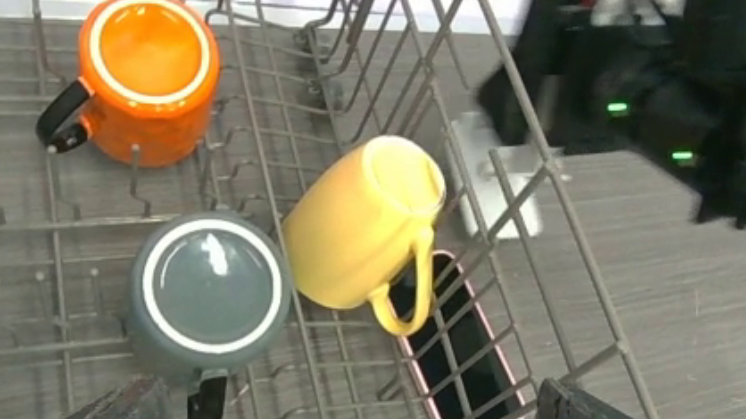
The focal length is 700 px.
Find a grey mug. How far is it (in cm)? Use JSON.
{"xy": [209, 280], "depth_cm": 36.2}
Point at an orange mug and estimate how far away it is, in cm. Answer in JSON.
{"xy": [141, 93], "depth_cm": 41.5}
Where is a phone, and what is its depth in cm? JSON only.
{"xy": [486, 382], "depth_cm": 53.4}
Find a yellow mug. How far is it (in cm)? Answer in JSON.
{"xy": [363, 221], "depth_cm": 40.6}
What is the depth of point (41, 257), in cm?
46.8
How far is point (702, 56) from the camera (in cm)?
32.0
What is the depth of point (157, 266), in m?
0.354
